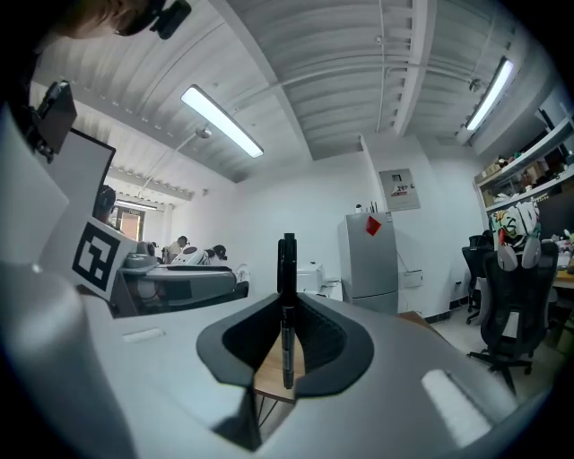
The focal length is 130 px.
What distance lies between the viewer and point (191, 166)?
2197 mm

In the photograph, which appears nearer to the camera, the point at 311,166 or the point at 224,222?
the point at 311,166

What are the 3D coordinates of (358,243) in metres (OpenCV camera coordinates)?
(0.666, 0.145, 1.209)

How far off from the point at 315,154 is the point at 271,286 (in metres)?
2.366

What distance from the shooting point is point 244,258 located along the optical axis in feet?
7.841

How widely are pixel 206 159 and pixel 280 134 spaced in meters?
1.387

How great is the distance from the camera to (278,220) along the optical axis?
87.66 inches

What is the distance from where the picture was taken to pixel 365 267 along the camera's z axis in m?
1.163

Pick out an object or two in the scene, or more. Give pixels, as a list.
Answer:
- slim black plastic marker (288, 261)

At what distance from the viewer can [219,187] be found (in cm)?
297.0

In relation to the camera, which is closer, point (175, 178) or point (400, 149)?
point (400, 149)

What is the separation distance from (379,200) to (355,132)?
112.6 centimetres

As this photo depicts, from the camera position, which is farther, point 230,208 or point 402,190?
point 230,208

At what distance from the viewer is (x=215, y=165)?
7.383 feet

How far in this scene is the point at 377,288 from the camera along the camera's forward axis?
111.3 centimetres

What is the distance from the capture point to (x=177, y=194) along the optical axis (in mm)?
3022

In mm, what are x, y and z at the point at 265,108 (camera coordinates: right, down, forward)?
(-278, -1463, 1329)

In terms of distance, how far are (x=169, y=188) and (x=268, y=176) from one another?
108.38 inches
